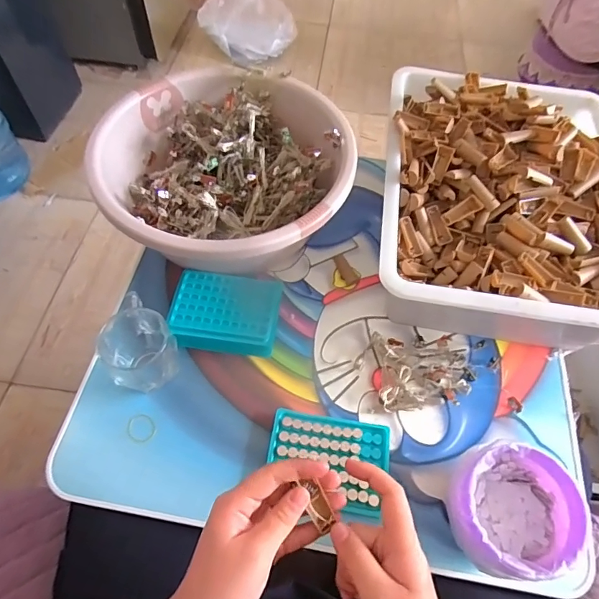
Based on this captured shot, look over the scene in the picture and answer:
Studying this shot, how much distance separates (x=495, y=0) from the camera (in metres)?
2.046

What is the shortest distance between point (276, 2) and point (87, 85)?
0.818m

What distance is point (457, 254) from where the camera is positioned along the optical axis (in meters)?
0.512

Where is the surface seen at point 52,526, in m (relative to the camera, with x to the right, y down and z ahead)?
(-0.298, 0.275, 0.517)

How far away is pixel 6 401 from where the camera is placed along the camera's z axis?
998 mm

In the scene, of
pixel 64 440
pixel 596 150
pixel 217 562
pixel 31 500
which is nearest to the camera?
pixel 217 562

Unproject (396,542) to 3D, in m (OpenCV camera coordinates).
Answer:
(0.068, 0.172, 0.302)

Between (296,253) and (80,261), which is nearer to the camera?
(296,253)

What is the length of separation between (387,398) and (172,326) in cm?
26.8

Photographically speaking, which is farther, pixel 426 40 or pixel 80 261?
pixel 426 40

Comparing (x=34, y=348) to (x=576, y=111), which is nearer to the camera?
(x=576, y=111)

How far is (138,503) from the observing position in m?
0.499

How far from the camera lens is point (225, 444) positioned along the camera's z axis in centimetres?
50.2

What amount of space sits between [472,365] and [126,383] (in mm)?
419

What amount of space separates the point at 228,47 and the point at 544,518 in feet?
6.074

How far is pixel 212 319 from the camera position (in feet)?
1.708

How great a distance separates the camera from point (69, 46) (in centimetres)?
158.1

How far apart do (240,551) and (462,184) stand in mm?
478

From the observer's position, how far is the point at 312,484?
33.1 centimetres

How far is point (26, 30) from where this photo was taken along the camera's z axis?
152.9 cm

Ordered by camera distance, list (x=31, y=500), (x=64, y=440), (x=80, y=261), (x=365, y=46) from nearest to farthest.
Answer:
(x=64, y=440), (x=31, y=500), (x=80, y=261), (x=365, y=46)

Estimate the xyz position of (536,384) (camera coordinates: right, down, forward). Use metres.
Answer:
(0.303, 0.109, 0.547)

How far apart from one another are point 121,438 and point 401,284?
0.369m
